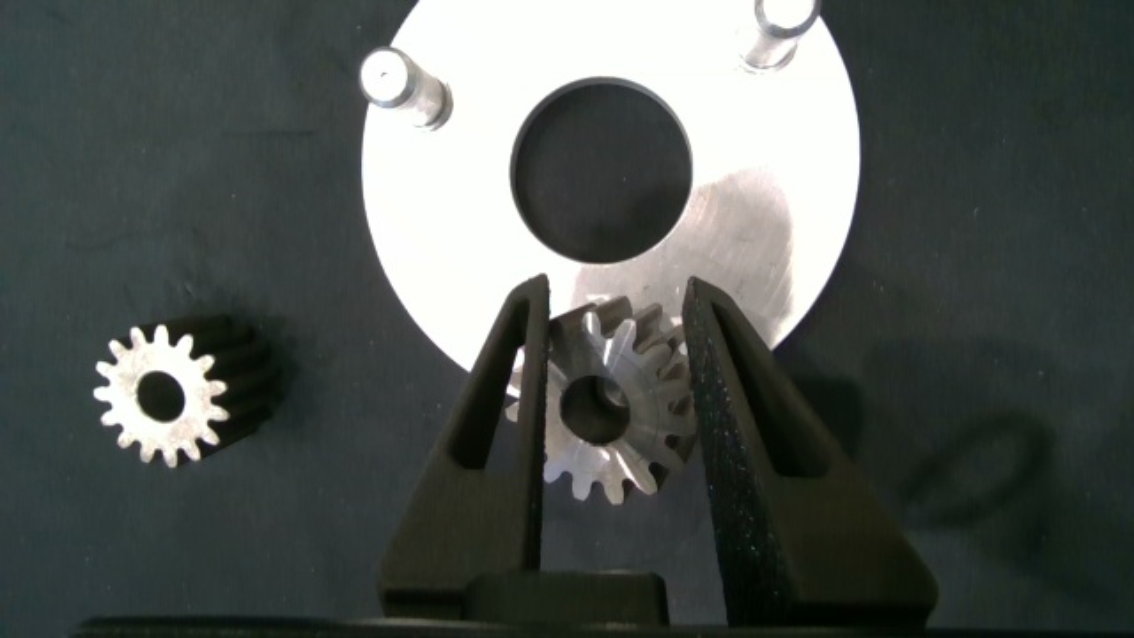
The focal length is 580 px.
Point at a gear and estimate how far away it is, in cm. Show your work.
Pixel: (621, 404)
Edge pixels: (617, 504), (624, 298)
Span in pixels = sqrt((624 - 617)^2 + (504 - 298)^2) = 206 px
Physical span ≈ 4.6 cm
Depth = focal length * physical span / span in pixels = 580 * 4.6 / 206 = 13.0 cm
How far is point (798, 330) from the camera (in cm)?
16.6
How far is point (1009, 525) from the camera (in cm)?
16.8
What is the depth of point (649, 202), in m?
0.16
